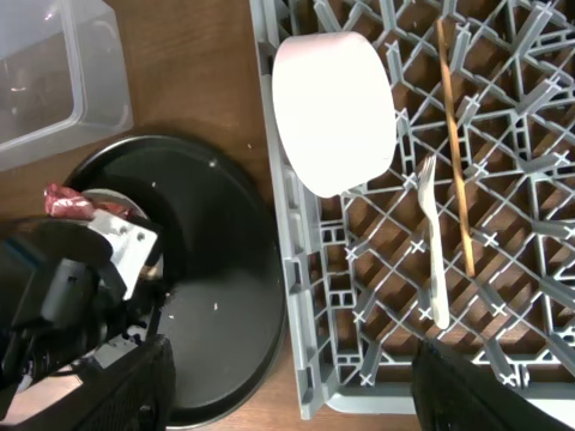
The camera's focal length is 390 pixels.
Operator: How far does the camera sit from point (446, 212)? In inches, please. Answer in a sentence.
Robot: It's about 15in away.
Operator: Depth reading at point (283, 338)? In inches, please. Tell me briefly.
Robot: Depth: 17in.
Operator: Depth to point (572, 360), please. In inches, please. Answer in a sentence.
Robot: Its depth is about 12in.
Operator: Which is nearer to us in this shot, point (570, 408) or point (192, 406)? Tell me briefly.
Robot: Point (570, 408).
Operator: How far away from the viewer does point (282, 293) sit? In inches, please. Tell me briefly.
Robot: Estimated at 17in.
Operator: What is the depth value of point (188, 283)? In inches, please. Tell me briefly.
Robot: Roughly 19in from the viewpoint.
